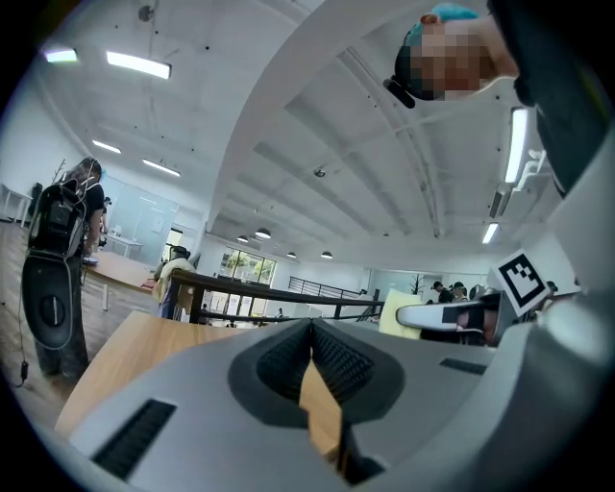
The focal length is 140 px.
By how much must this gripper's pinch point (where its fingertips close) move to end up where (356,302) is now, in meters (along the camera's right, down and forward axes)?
(0.617, 0.665, 1.641)

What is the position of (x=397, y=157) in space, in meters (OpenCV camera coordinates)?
(1.616, -1.618, 2.120)

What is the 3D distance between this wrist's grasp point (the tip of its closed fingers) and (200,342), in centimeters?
71.2

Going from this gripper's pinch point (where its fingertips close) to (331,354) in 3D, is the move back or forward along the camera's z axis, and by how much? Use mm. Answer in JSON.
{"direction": "back", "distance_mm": 32}

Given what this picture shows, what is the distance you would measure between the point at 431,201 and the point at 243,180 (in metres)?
4.88

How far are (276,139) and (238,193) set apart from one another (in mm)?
2586

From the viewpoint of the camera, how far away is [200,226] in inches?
160.10

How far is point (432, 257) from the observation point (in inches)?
155.08

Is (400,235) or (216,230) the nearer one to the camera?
(400,235)

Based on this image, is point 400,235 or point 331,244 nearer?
point 400,235

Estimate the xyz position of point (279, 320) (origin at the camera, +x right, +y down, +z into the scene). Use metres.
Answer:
(-0.234, 0.610, 1.109)

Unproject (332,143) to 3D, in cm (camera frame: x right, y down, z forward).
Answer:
(43.4, -183.9, 224.4)

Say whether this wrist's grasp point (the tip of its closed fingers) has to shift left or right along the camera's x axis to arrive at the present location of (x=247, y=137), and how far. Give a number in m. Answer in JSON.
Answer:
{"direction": "left", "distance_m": 0.523}

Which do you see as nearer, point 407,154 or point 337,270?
point 407,154

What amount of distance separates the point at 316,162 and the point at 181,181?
159.01 inches

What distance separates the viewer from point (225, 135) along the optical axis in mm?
2394

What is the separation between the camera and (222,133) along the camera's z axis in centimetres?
234.1

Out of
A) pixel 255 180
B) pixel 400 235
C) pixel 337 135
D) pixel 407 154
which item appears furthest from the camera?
pixel 400 235

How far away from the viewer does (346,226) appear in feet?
17.96

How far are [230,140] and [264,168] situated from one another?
260.8 cm

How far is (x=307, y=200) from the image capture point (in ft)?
14.55

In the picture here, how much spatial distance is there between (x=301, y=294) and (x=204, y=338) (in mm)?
822

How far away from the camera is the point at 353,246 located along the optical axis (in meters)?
5.98

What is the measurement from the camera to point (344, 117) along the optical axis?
176.6 centimetres

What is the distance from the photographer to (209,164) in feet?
11.00

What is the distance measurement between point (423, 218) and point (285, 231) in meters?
5.31

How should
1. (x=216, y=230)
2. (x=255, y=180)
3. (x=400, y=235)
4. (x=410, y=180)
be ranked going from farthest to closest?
1. (x=216, y=230)
2. (x=400, y=235)
3. (x=255, y=180)
4. (x=410, y=180)
